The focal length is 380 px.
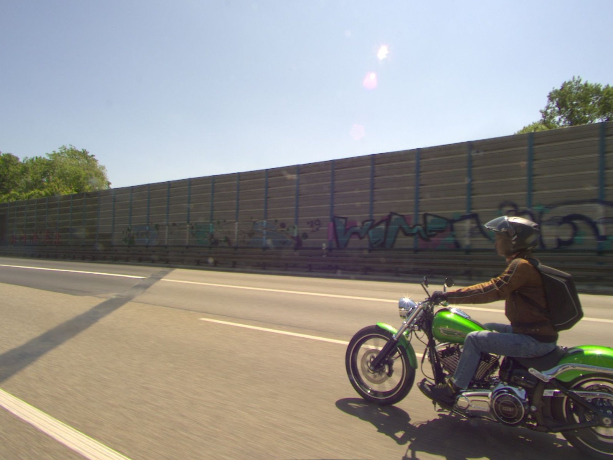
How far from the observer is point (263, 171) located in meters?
19.8

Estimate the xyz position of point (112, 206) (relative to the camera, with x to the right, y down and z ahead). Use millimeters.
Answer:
(-13880, -1624, 27801)

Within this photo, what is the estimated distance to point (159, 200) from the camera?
24.8 meters

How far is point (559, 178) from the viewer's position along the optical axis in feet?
39.7

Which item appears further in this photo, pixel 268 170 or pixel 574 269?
pixel 268 170

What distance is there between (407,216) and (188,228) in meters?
13.6

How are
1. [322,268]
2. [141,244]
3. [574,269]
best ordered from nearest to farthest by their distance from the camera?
[574,269]
[322,268]
[141,244]

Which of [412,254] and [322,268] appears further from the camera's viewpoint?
[322,268]

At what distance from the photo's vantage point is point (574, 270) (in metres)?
2.25

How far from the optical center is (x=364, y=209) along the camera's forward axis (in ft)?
53.5

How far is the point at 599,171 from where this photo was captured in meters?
11.5

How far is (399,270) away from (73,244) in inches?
1065

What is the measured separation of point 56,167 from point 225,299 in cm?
5353

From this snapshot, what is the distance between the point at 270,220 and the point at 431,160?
8.50 meters

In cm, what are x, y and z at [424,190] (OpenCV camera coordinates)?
(470, -151, 1479)

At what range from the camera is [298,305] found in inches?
338

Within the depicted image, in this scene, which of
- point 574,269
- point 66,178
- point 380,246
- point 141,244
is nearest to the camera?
point 574,269

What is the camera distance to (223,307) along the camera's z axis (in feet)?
27.5

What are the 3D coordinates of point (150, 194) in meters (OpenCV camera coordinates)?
(-10.18, -2.19, 25.29)

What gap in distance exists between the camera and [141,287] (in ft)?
38.3

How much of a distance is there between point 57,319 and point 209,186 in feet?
51.1

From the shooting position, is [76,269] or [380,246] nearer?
[380,246]

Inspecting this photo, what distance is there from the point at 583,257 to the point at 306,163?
16.1 metres
